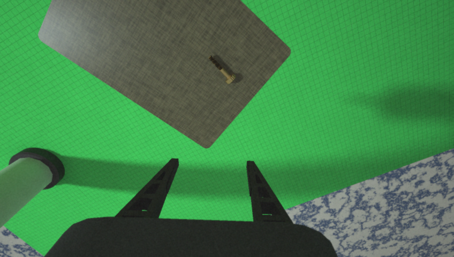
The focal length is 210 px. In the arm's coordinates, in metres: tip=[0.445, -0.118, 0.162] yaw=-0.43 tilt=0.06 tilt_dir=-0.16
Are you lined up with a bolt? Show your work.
Bolt: pixel (222, 70)
Where the gripper would land: (215, 86)
Gap right in the image ≈ 0.012 m
Gap up in the image ≈ 0.029 m
Image right, in the arm's axes = (cos(yaw), sin(yaw)) = (cos(-0.43), sin(-0.43)) = (0.909, -0.417)
Image up, in the arm's axes = (-sin(yaw), cos(yaw)) = (0.417, 0.909)
Move = gap right × image right + gap up × image up = 0.012 × (0.909, -0.417) + 0.029 × (0.417, 0.909) = (0.023, 0.021) m
Target = tip + move = (0.445, -0.118) + (0.023, 0.021) = (0.468, -0.097) m
Distance to move = √(0.023² + 0.021²) = 0.031 m
Lined up (within 0.02 m)? 0.031 ≥ 0.02, so no
